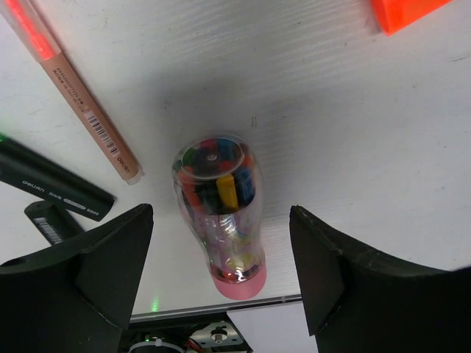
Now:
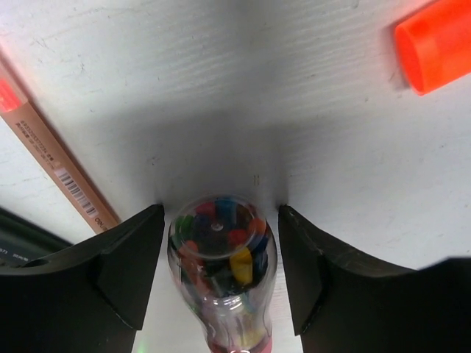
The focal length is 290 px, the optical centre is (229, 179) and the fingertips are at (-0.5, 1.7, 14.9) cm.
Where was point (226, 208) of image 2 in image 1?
[224, 146]
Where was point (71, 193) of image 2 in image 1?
[98, 134]
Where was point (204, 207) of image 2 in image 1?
[206, 143]
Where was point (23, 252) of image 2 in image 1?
[57, 191]
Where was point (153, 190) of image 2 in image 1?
[166, 133]
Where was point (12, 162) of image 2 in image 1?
[46, 110]
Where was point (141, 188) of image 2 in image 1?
[156, 131]
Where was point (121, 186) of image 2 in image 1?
[139, 130]
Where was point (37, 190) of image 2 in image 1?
[67, 135]
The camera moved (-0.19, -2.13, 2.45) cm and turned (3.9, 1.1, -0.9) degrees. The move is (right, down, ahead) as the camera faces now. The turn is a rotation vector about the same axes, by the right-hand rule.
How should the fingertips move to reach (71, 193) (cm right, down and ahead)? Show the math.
Same point in image 1: (98, 134)
Lens distortion: small
With the camera's turn undone = (98, 134) rotated by (-3.9, -1.1, 0.9) degrees = (93, 152)
Parallax in y = 152 - 193 = -41 px
Pixels from centre = 152 - 179 = -27 px
Depth = (focal length * move down - pixels from centre * move ahead) / parallax = (290 * (-2.13) - (-27) * 2.45) / (-41) = (-617.7 - (-66.15)) / (-41) = -551.55 / (-41) = 13.5 cm
Right of the camera = (x - centre x) * depth / focal length = (71 - 229) * 13.5 / 290 = -7.4 cm
Down from the camera = (y - centre y) * depth / focal length = (193 - 179) * 13.5 / 290 = 0.7 cm
From the fingertips = (right, down, depth) - fingertips = (-7.4, 0.7, 13.5) - (-0.5, 1.7, 14.9) = (-6.9, -1.0, -1.4) cm
Would the fingertips close on that exact spot? no
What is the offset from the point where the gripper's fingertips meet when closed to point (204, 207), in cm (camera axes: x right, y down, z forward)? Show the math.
Same point in image 1: (206, 143)
Lens distortion: small
With the camera's turn undone = (206, 143) rotated by (-3.9, -1.1, 0.9) degrees = (201, 162)
Parallax in y = 162 - 207 = -45 px
Pixels from centre = 162 - 179 = -17 px
Depth = (focal length * move down - pixels from centre * move ahead) / parallax = (290 * (-2.13) - (-17) * 2.45) / (-45) = (-617.7 - (-41.65)) / (-45) = -576.05 / (-45) = 12.8 cm
Right of the camera = (x - centre x) * depth / focal length = (204 - 229) * 12.8 / 290 = -1.1 cm
Down from the camera = (y - centre y) * depth / focal length = (207 - 179) * 12.8 / 290 = 1.2 cm
From the fingertips = (right, down, depth) - fingertips = (-1.1, 1.2, 12.8) - (-0.5, 1.7, 14.9) = (-0.6, -0.5, -2.1) cm
Would the fingertips close on that exact spot? no
